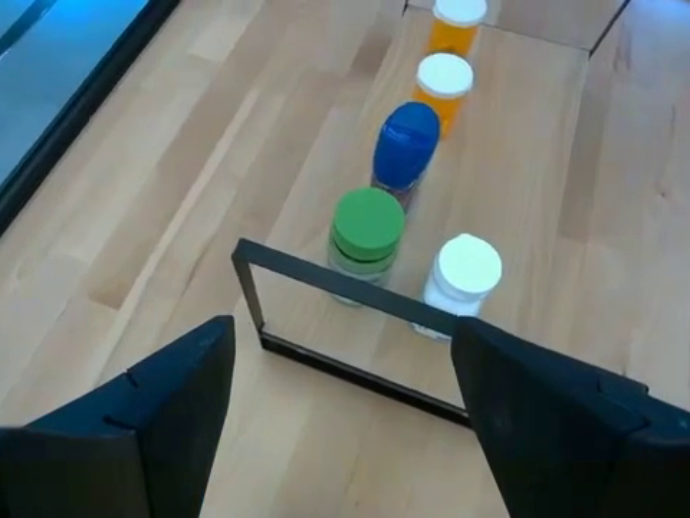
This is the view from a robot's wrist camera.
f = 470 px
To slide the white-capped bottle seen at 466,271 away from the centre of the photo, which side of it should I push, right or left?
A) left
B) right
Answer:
A
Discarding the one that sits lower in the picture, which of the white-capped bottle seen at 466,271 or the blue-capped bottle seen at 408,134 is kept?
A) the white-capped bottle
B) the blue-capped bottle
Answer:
B
